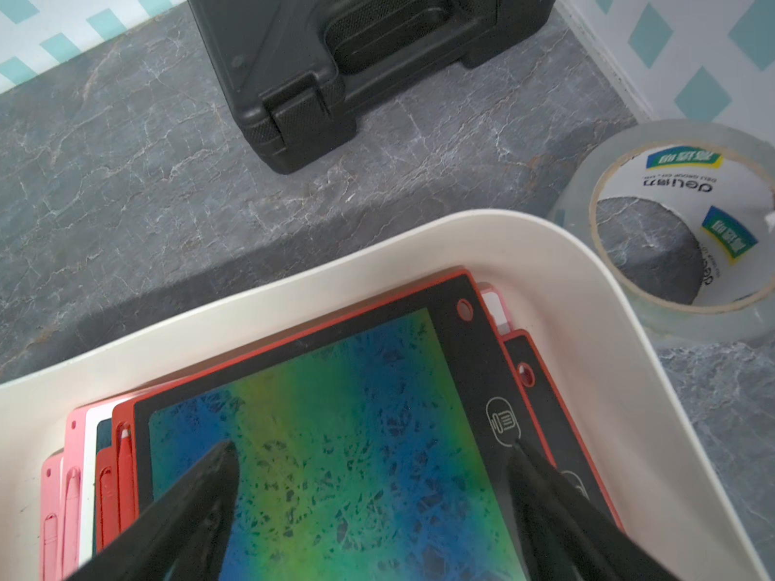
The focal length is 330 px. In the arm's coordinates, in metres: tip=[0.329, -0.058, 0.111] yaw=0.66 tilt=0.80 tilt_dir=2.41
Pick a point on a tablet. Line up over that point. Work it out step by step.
Tablet: at (373, 416)
Going straight down, the gripper lands at: (402, 441)
Gap right in the picture ≈ -0.015 m
Gap up in the picture ≈ 0.010 m
Picture right, in the arm's axes = (cos(yaw), sin(yaw)) = (cos(0.66), sin(0.66)) = (0.790, 0.613)
Picture up, in the arm's axes = (-sin(yaw), cos(yaw)) = (-0.613, 0.790)
Move = gap right × picture right + gap up × picture up = -0.015 × (0.790, 0.613) + 0.010 × (-0.613, 0.790) = (-0.018, -0.001) m
Goal = tip + move = (0.329, -0.058) + (-0.018, -0.001) = (0.311, -0.059) m
Distance to move = √((-0.018)² + (-0.001)²) = 0.018 m
Lined up to begin with (within 0.02 m)? 0.018 < 0.02, so yes
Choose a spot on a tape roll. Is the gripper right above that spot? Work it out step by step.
Tape roll: at (741, 196)
Going straight down, the gripper lands at: (402, 441)
Gap right in the picture ≈ 0.170 m
Gap up in the picture ≈ 0.107 m
Picture right, in the arm's axes = (cos(yaw), sin(yaw)) = (cos(0.66), sin(0.66)) = (0.790, 0.613)
Picture up, in the arm's axes = (-sin(yaw), cos(yaw)) = (-0.613, 0.790)
Move = gap right × picture right + gap up × picture up = 0.170 × (0.790, 0.613) + 0.107 × (-0.613, 0.790) = (0.069, 0.189) m
Goal = tip + move = (0.329, -0.058) + (0.069, 0.189) = (0.398, 0.131) m
Distance to move = √(0.069² + 0.189²) = 0.201 m
Lined up (within 0.02 m)? 0.201 ≥ 0.02, so no
